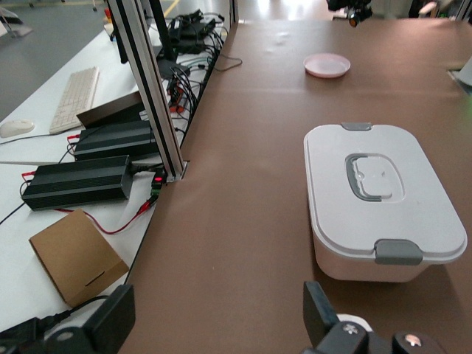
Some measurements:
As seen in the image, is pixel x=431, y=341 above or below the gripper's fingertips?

below

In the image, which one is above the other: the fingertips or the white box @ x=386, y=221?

the white box @ x=386, y=221

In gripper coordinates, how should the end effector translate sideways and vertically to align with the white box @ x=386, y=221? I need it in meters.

right: 0.247 m / down: 0.030 m

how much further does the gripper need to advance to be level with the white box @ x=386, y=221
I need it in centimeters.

29.0 cm

